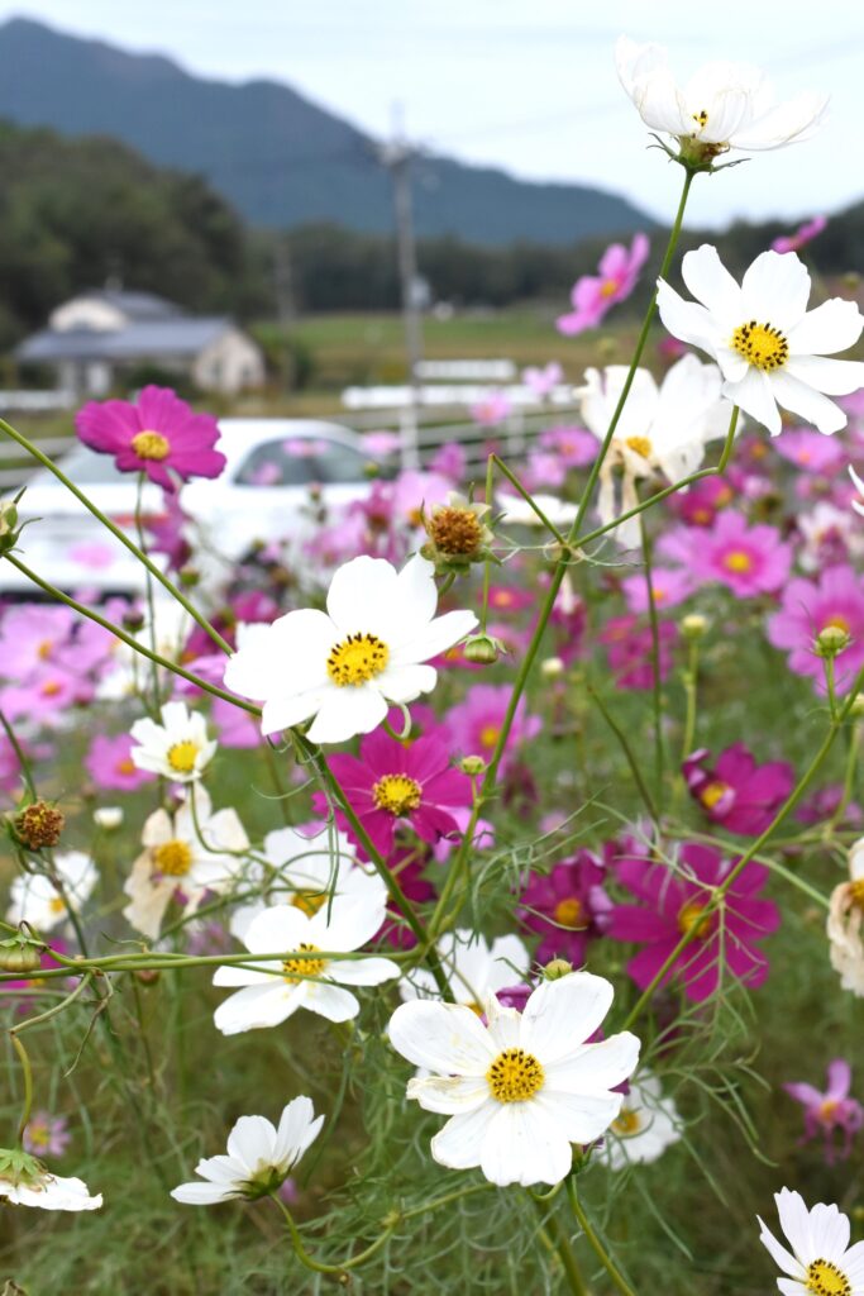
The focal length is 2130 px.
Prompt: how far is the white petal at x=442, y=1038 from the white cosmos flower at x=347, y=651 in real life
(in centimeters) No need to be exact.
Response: 13cm.

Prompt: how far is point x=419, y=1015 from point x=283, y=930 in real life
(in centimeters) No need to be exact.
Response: 5cm.

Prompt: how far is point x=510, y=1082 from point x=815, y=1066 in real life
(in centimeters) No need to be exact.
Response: 17cm.

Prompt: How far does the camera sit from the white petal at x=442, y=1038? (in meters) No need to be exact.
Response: 0.67m.

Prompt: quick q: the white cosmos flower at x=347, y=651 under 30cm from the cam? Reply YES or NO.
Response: NO.

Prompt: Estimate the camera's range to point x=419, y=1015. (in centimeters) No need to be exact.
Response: 67cm.

